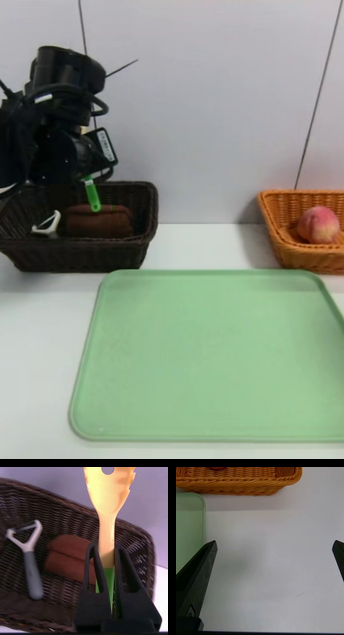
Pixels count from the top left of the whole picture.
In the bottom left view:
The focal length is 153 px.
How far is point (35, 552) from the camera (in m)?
0.307
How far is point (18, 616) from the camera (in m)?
0.177
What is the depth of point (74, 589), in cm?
29.8
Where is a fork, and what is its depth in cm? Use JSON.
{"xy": [108, 512], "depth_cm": 12.2}
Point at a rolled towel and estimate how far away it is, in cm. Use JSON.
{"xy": [68, 556], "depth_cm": 24.6}
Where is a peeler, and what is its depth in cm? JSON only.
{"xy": [29, 554], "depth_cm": 27.5}
